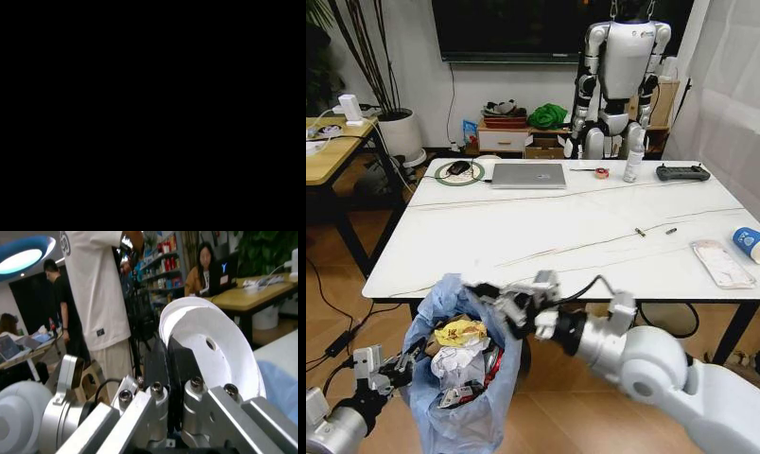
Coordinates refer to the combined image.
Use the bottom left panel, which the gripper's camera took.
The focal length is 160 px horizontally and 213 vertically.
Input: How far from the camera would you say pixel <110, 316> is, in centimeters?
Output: 96.2 cm.
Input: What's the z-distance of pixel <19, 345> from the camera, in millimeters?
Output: 2153 mm.
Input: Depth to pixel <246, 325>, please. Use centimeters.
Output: 113.9 cm.
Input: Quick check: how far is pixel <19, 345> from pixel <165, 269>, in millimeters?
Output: 2539 mm.
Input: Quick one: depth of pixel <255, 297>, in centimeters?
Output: 118.1 cm.
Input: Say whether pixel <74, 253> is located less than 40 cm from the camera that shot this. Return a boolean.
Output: False
